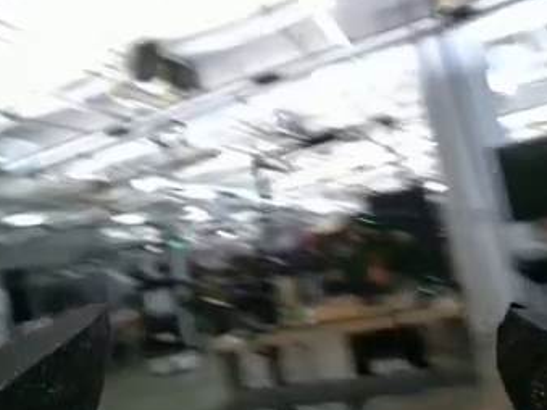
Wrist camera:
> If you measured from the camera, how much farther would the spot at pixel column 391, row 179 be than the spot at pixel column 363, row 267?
Around 1.8 m.
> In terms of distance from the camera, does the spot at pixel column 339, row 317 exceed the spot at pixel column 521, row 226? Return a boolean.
True
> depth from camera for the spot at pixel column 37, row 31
Around 3.2 m.
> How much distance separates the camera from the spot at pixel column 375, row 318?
Around 2.4 m.
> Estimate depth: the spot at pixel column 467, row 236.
Around 2.3 m.
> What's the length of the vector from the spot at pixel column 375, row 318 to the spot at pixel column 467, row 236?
Around 0.6 m.
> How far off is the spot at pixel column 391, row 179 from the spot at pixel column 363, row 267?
Around 1.9 m.
